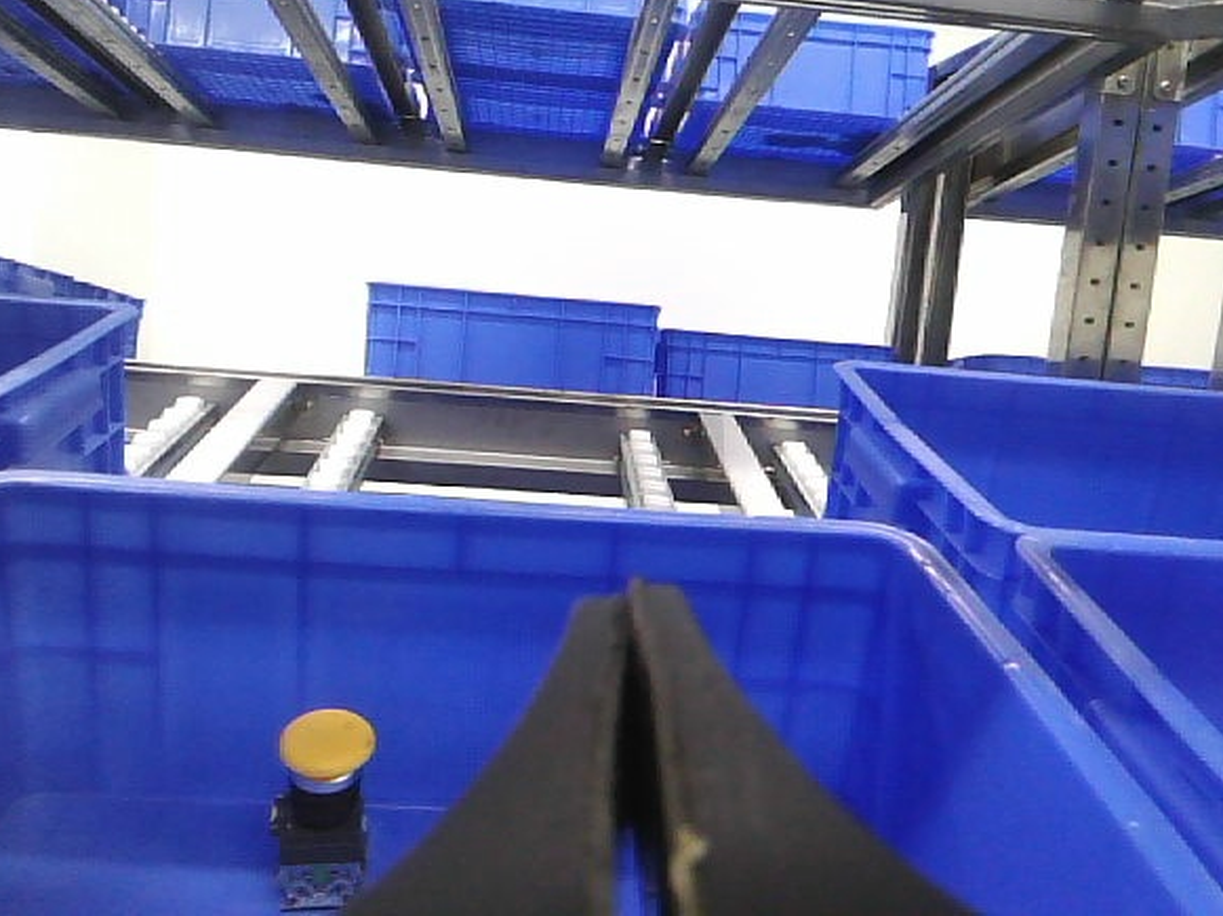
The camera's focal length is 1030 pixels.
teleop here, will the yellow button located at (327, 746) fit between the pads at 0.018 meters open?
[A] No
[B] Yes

A

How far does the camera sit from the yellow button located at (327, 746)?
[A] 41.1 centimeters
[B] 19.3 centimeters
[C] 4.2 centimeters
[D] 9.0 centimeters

A

